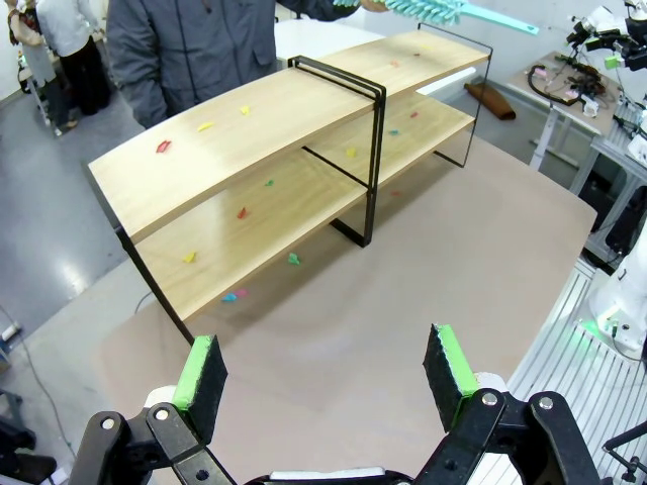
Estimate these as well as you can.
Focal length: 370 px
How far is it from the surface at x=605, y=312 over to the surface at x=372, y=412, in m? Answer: 0.682
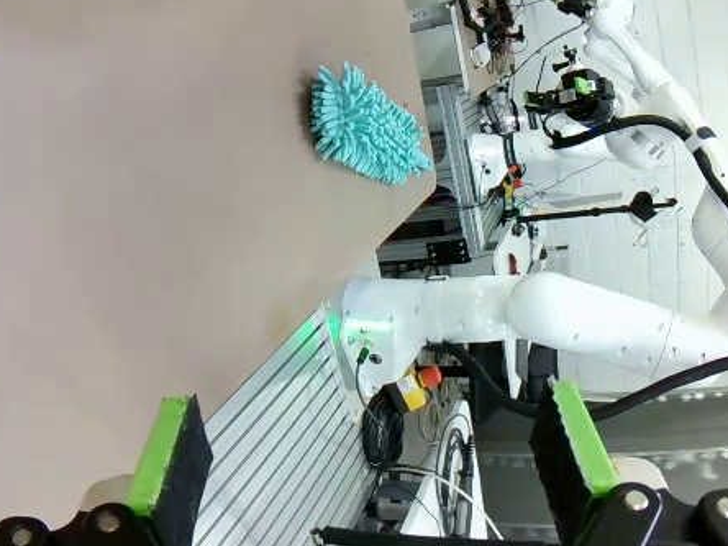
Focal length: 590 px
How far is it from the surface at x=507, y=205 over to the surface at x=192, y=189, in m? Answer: 2.141
